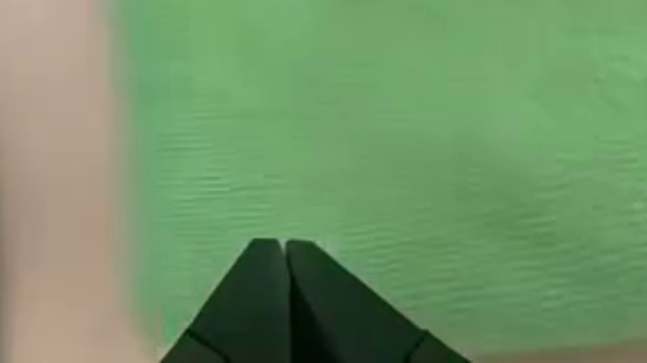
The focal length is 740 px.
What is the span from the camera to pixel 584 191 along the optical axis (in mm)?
125

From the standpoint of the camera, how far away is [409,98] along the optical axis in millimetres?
138

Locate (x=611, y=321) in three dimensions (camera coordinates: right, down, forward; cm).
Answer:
(4.4, 2.1, 12.1)

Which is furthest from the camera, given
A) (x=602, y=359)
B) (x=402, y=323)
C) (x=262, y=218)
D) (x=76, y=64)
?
(x=76, y=64)

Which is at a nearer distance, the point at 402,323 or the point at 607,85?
the point at 402,323

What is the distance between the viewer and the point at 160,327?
0.151 meters

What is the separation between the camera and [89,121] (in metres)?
0.166

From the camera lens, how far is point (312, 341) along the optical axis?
83mm

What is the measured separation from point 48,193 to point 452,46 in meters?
0.097

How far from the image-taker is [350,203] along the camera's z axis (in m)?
0.140

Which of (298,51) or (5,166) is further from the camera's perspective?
(5,166)

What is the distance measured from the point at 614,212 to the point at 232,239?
69mm

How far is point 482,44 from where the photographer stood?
0.135m

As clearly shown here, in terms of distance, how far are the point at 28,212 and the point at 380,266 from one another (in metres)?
0.087

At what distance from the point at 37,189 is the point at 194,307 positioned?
0.052 m

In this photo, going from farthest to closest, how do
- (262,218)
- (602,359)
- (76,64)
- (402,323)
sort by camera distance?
(76,64), (262,218), (602,359), (402,323)

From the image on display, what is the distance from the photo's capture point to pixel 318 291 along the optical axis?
88 millimetres

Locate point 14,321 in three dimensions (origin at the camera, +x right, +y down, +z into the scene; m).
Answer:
(-0.072, 0.033, 0.165)

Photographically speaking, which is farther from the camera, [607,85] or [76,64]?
[76,64]

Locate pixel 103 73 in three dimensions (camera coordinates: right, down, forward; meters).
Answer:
(-0.051, -0.025, 0.166)

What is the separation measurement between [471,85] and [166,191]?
66 mm

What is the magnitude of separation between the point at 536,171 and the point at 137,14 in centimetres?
9.4

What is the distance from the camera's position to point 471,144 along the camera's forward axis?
133mm
